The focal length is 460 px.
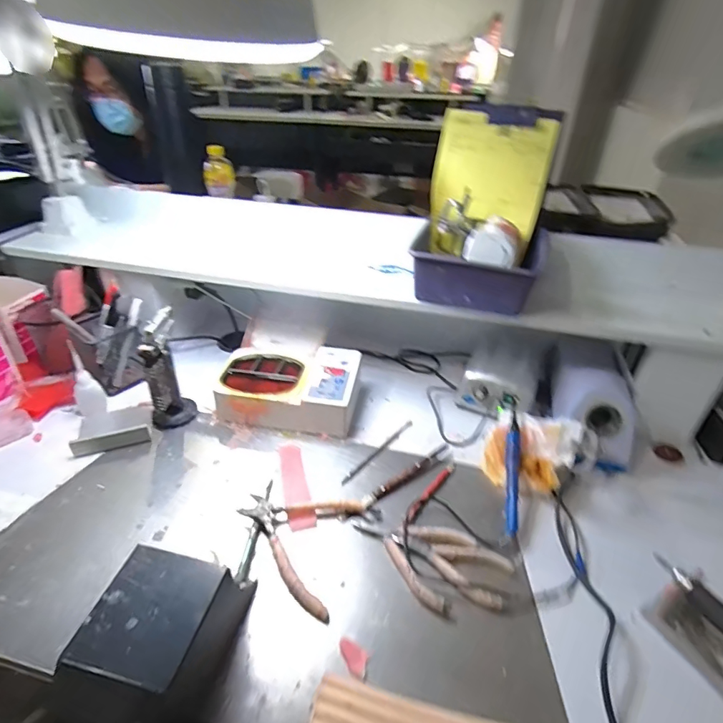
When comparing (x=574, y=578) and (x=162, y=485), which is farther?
(x=162, y=485)

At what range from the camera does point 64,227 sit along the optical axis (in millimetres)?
747

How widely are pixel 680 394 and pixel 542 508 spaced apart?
257 mm

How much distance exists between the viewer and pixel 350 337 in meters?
0.925

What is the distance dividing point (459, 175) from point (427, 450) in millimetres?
394

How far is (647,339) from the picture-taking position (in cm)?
57.4

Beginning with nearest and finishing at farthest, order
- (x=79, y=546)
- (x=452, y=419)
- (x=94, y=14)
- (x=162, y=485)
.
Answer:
1. (x=94, y=14)
2. (x=79, y=546)
3. (x=162, y=485)
4. (x=452, y=419)

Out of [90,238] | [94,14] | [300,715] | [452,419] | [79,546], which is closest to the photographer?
[300,715]

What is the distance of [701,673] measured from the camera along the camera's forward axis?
39.7 cm

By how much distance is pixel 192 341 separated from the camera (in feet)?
2.620

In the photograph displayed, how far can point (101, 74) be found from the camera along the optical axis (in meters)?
1.428

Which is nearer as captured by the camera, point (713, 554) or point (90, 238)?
point (713, 554)

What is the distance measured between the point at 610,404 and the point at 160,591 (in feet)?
1.706

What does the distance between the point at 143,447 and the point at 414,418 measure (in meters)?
0.364

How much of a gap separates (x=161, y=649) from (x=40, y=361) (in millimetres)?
577

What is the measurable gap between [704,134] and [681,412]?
0.684 metres

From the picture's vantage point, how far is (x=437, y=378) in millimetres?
734

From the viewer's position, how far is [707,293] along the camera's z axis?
63.3cm

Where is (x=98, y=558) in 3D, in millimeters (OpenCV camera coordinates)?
(-262, 197, 461)

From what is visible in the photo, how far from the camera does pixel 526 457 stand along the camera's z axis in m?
0.550

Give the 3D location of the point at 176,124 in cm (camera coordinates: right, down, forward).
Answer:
(-33.8, -43.3, 84.4)

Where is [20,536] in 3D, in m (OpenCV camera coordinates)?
(-0.360, 0.185, 0.488)

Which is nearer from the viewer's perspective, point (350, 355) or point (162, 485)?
point (162, 485)
